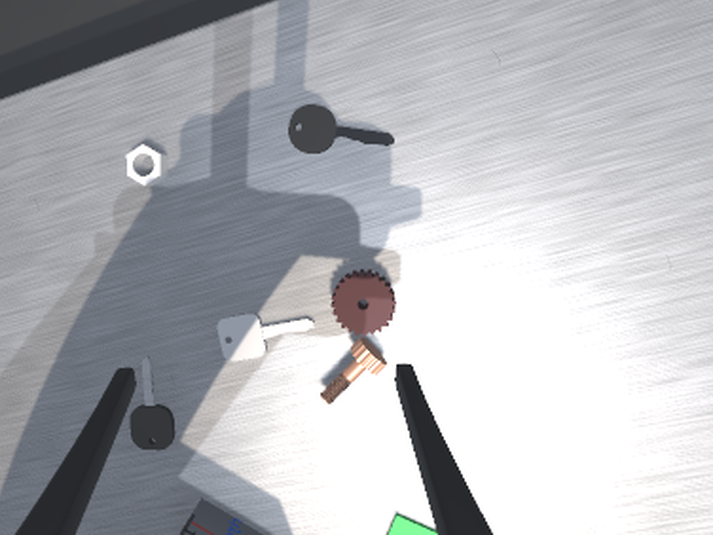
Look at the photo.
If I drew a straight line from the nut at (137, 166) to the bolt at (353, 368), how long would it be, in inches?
6.3 inches
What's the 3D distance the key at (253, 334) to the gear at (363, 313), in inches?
2.5 inches
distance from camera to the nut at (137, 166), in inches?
10.3 inches
